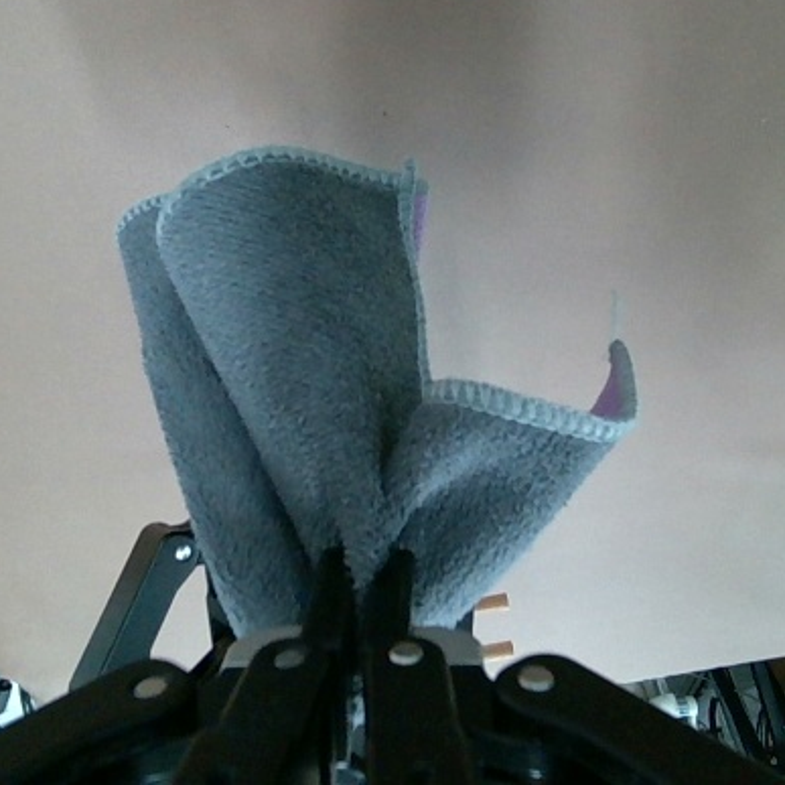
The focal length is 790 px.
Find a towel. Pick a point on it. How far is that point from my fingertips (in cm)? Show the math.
Where the fingertips would meet: at (368, 587), depth ≈ 16.4 cm
Towel: at (315, 439), depth ≈ 21.5 cm
Ahead = object depth - fingertip depth = 21.5 - 16.4 = 5.1 cm
Right of the fingertips ≈ -1.8 cm
Down from the fingertips ≈ -2.2 cm
Straight-line distance = sqrt(ahead^2 + right^2 + down^2) = sqrt(5.1^2 + (-1.8)^2 + (-2.2)^2) = 5.8 cm
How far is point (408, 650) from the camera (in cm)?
11.7
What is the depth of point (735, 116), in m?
0.479
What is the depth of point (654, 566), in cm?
91.6
